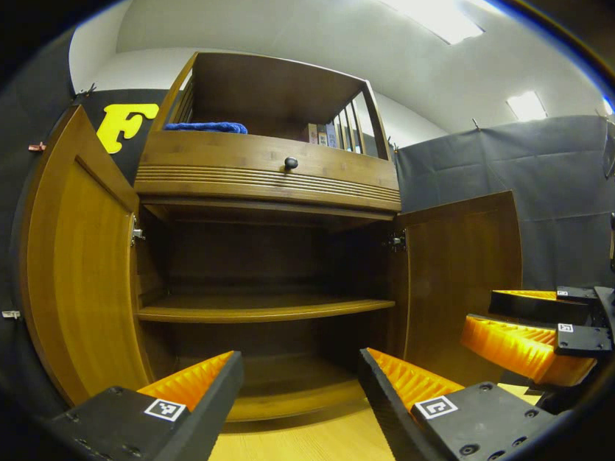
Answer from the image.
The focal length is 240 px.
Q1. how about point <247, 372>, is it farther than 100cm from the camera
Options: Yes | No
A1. No

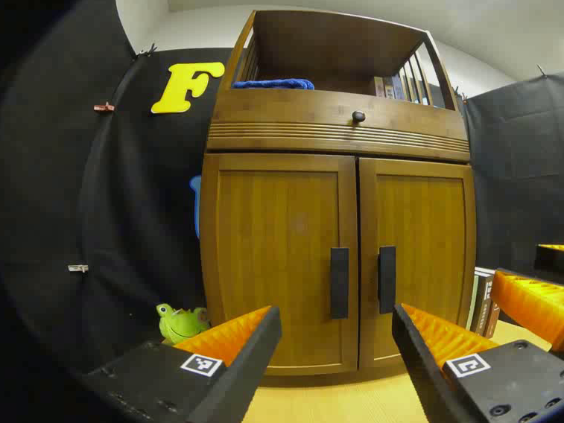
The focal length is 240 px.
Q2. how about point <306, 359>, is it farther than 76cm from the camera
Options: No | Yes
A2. No

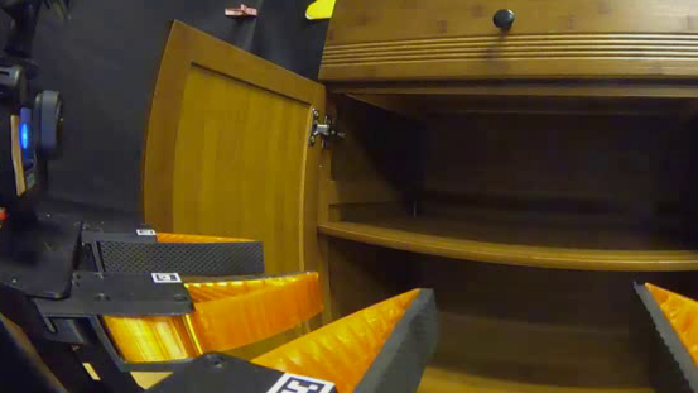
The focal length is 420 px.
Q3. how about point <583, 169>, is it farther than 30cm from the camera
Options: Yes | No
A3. Yes

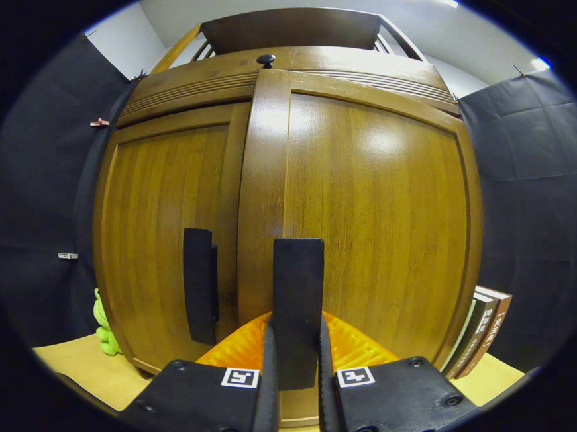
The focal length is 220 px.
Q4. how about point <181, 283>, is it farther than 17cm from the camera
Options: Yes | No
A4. Yes

